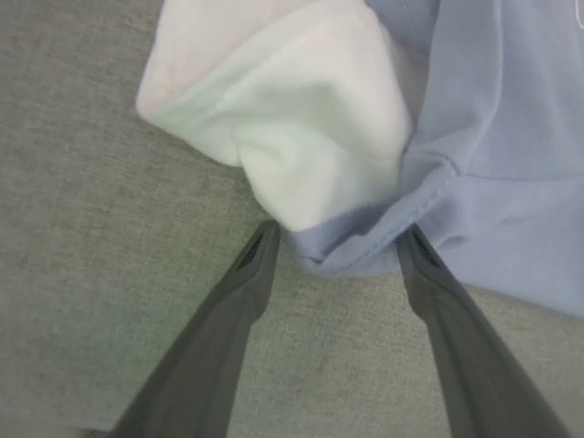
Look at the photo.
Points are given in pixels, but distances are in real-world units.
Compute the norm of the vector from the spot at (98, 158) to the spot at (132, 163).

1.0 cm

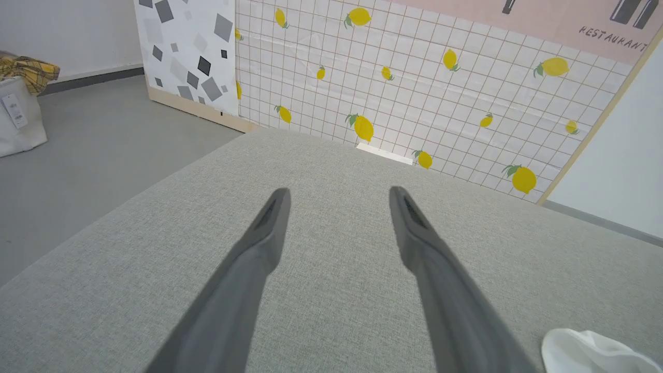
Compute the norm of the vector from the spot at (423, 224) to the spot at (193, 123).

135.3 cm

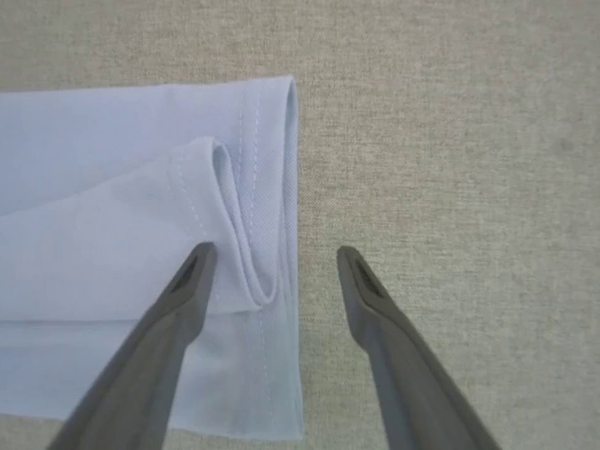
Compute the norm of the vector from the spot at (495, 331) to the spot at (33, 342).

19.6 cm

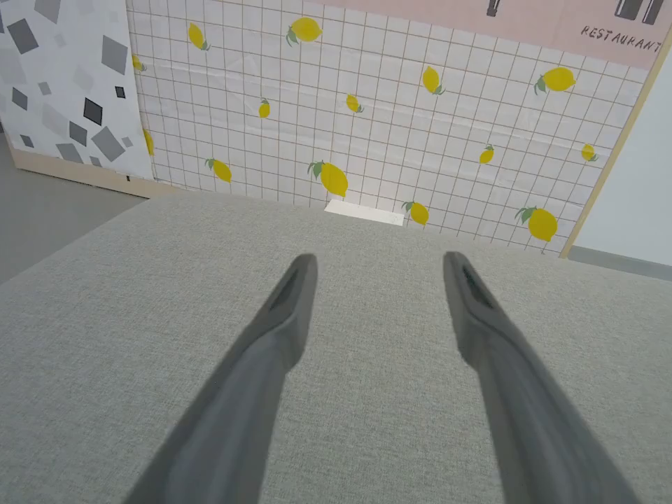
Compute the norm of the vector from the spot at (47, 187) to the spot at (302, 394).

137.5 cm

